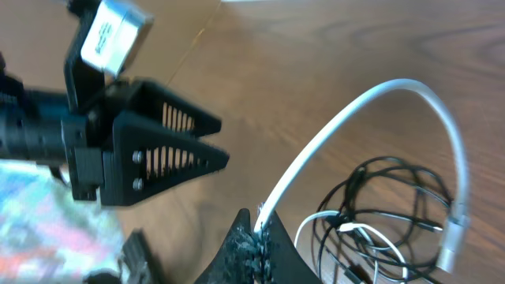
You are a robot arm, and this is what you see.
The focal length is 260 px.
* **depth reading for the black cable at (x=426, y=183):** 328 millimeters
